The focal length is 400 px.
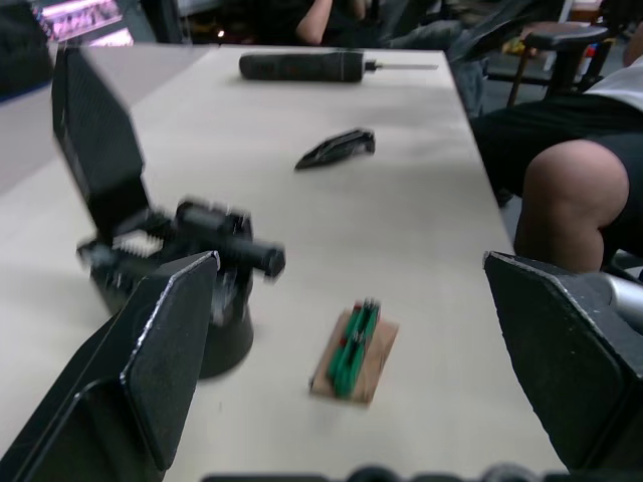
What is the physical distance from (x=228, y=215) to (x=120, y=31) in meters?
1.063

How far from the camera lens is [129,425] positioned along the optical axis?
6.2cm

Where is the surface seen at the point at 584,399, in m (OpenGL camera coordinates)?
(0.044, -0.027, -0.065)

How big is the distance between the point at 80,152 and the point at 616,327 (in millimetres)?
157

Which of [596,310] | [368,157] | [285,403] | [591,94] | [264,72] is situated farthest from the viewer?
[591,94]

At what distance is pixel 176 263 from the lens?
0.090m

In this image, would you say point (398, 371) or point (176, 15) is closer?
point (398, 371)

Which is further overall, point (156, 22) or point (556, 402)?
point (156, 22)

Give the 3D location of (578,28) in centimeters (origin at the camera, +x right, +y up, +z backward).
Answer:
(60.5, 49.7, -91.9)

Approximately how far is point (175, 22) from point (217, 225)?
118.2 centimetres

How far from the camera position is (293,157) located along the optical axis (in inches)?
14.85

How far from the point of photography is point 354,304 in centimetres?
22.6

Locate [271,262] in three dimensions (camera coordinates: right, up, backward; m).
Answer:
(-0.019, -0.009, -0.149)

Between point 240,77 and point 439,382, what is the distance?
55.6 cm

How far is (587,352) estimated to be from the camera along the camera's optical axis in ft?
0.211

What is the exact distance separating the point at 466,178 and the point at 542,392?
0.940ft

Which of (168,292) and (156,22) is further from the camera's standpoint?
(156,22)

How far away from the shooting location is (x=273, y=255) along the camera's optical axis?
0.493 ft

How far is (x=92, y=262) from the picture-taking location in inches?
6.52

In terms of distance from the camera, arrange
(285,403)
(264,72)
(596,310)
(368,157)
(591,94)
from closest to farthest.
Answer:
(596,310) → (285,403) → (368,157) → (264,72) → (591,94)

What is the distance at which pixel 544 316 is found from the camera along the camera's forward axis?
76 mm

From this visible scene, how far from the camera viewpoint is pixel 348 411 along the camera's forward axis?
0.175m

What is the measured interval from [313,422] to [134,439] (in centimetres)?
12.1
